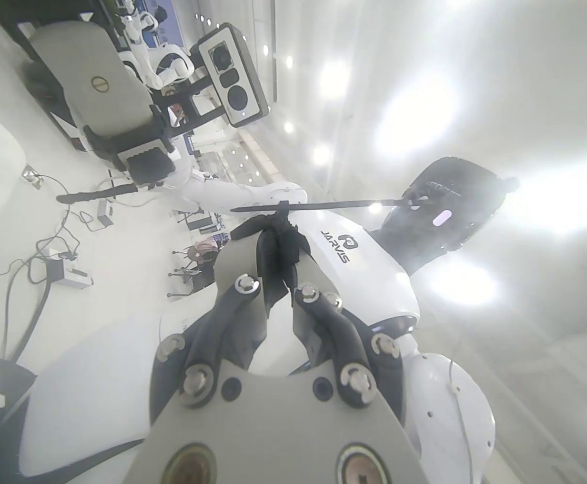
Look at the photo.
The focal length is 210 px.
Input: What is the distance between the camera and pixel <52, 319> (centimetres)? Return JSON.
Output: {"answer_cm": 111.7}
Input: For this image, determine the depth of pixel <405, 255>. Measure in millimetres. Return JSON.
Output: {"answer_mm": 466}
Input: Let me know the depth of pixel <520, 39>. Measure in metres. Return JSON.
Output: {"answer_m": 2.203}
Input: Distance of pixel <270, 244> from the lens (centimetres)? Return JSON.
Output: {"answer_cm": 11.8}
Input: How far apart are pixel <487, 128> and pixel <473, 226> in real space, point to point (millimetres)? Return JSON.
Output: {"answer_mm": 3274}
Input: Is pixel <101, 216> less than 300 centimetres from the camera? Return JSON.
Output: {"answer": true}
